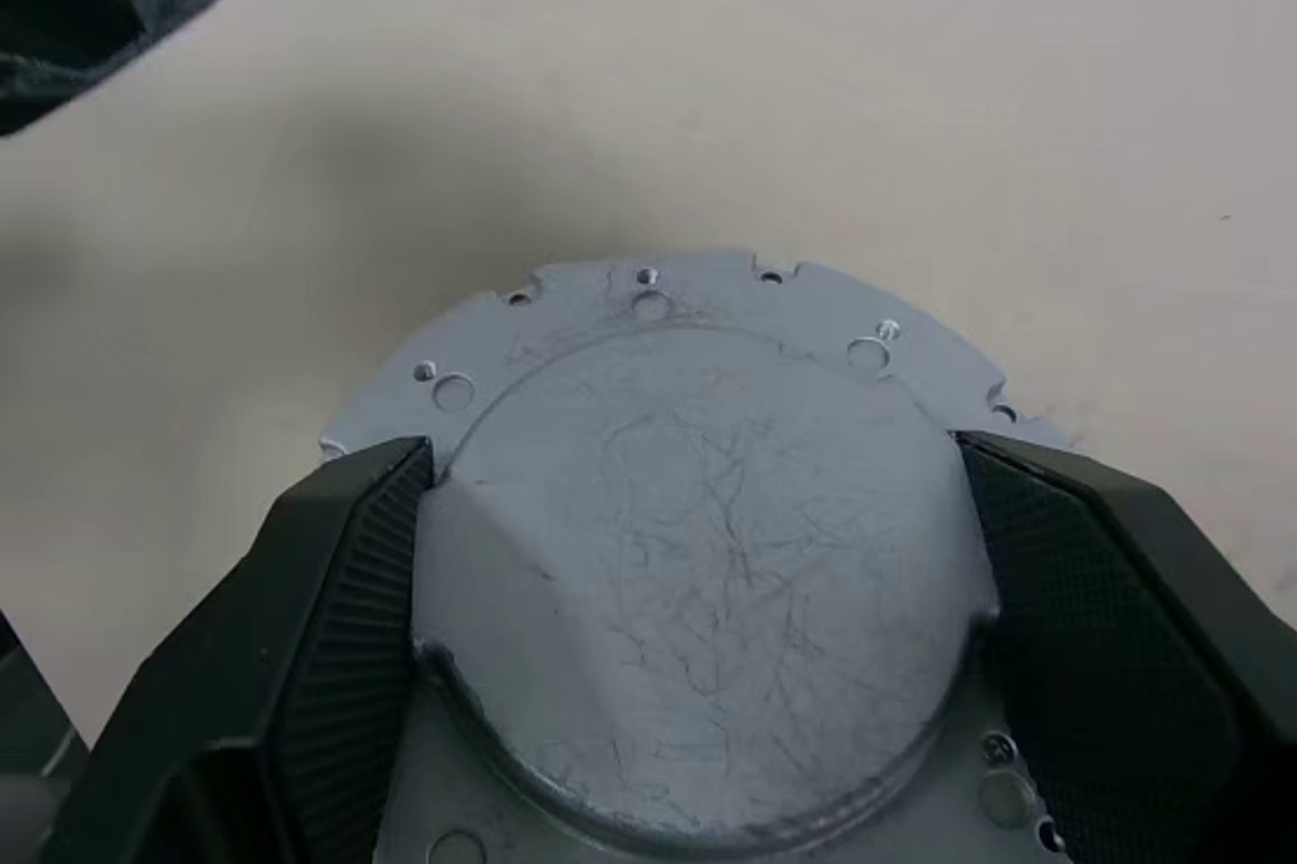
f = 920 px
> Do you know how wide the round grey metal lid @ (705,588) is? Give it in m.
It's about 0.069 meters across.
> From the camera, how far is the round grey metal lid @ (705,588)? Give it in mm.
The round grey metal lid @ (705,588) sits about 87 millimeters away.
